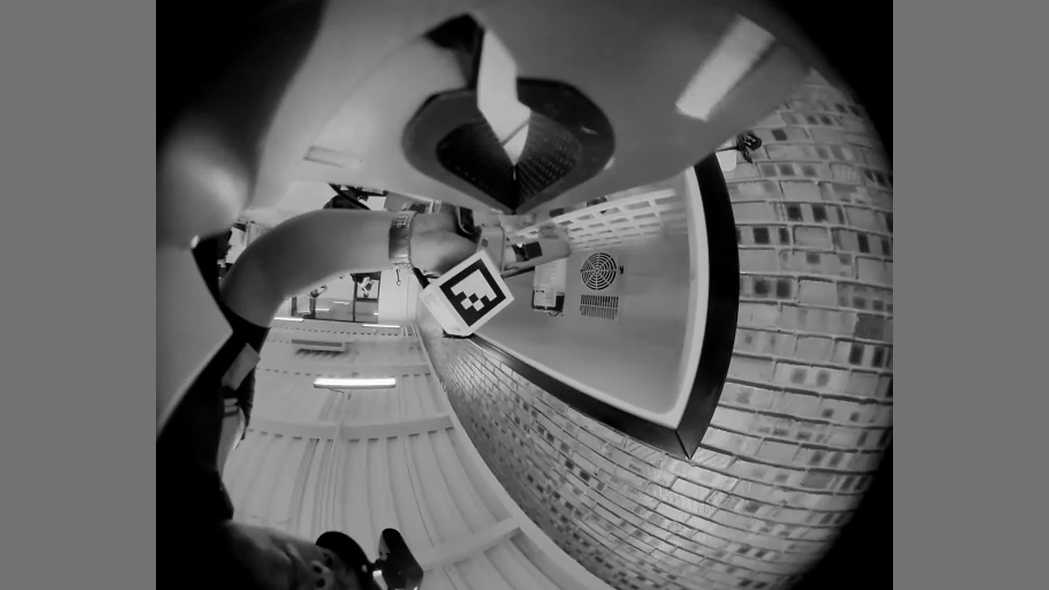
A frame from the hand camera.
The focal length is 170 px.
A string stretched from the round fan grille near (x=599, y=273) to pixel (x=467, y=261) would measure 0.287 metres.
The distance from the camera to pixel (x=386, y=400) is 2.083 metres.
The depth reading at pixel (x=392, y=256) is 0.171 metres.
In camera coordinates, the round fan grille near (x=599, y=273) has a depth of 0.346 metres.
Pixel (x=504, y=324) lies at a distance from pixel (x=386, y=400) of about 3.063 metres.
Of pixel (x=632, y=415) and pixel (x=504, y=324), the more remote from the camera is pixel (x=504, y=324).
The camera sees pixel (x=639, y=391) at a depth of 0.124 metres.
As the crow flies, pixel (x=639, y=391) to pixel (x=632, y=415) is 0.023 metres.
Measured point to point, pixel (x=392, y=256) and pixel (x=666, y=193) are 0.297 metres apart.
